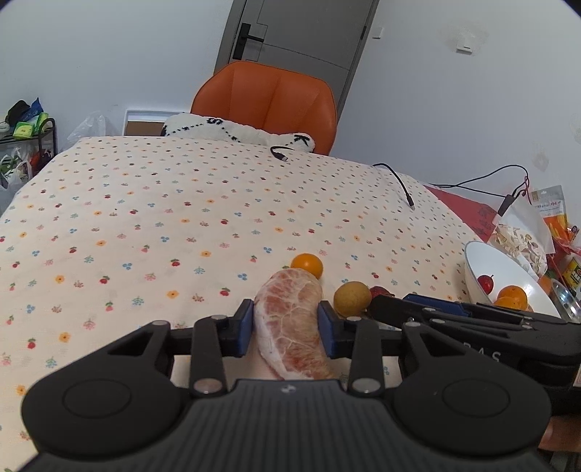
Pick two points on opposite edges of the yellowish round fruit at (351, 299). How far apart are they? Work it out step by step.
Physical span ≈ 2.3 cm
Endpoints: (340, 286), (362, 311)
Span in pixels = √((362 − 340)² + (311 − 286)²) = 33 px
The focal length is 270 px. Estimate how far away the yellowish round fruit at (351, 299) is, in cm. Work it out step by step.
Distance = focal length × physical span / span in pixels = 270 × 2.3 / 33 = 18.8 cm
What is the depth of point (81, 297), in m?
0.137
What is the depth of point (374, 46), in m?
1.306
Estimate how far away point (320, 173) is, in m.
0.431
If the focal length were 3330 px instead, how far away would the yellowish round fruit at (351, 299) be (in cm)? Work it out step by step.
Distance = focal length × physical span / span in pixels = 3330 × 2.3 / 33 = 232.1 cm
